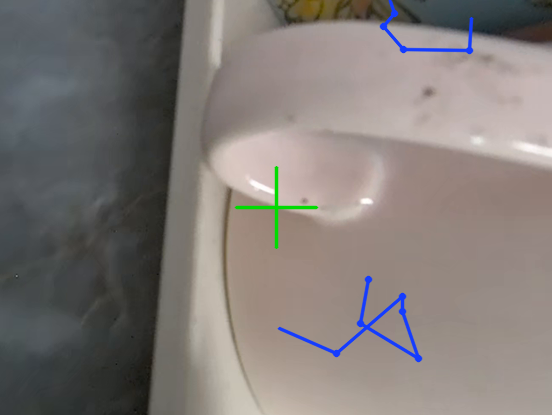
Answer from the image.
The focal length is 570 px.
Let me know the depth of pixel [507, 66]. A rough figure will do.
7 cm
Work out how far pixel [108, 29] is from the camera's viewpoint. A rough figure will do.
10 cm
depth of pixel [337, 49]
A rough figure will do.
7 cm
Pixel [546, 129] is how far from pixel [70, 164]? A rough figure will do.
7 cm
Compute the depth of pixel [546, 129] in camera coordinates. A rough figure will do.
7 cm
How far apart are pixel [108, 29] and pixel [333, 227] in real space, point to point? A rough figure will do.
5 cm
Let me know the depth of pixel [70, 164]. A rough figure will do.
9 cm
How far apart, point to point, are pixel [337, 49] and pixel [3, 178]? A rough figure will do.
5 cm
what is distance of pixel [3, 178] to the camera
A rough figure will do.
8 cm
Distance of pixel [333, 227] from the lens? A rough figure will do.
10 cm
